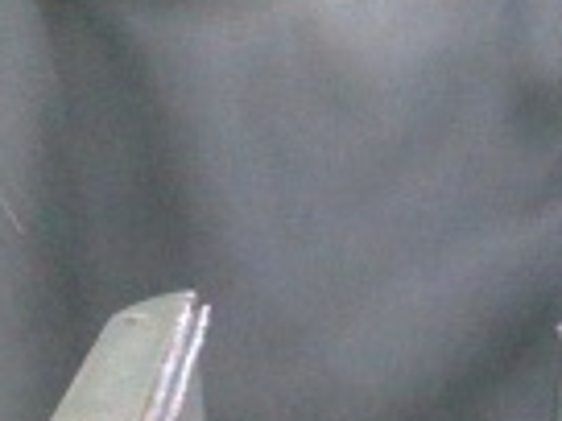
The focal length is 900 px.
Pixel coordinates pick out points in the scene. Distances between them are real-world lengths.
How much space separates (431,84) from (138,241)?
0.071m

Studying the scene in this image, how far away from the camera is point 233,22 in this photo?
8.02 inches

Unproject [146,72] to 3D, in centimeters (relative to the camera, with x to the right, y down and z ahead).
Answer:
(-2.9, -3.0, 20.0)

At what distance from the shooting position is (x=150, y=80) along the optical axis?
0.199 meters

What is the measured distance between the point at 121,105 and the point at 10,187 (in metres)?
0.031

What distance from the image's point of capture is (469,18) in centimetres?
20.1

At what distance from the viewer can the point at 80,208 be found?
0.183m

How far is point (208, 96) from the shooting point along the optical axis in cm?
19.6

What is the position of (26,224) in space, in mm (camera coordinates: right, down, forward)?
(-49, 3, 176)

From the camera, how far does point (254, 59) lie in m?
0.200

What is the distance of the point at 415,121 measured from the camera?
19.2 centimetres

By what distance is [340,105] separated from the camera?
0.637 feet

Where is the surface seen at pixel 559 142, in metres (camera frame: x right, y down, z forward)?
(0.058, -0.014, 0.186)

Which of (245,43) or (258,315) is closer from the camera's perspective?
(258,315)

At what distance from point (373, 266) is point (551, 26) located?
0.229 ft

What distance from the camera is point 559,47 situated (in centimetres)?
19.5

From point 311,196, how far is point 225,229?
1.9 centimetres

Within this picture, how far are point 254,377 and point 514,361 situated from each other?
45 mm

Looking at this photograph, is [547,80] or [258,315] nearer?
[258,315]

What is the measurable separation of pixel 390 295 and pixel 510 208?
0.032 meters
